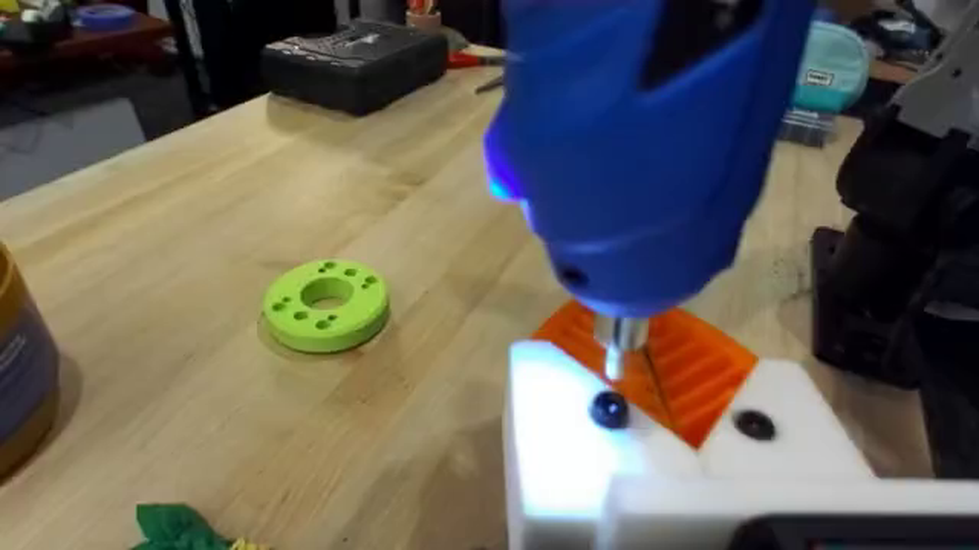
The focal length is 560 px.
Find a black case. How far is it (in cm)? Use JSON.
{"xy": [355, 66], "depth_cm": 69.9}
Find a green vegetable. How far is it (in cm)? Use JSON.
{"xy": [176, 526], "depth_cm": 26.0}
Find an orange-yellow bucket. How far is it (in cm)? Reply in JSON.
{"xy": [23, 375], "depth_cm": 29.1}
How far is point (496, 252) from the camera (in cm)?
49.5
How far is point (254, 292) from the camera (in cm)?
43.5
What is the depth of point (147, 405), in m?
0.34
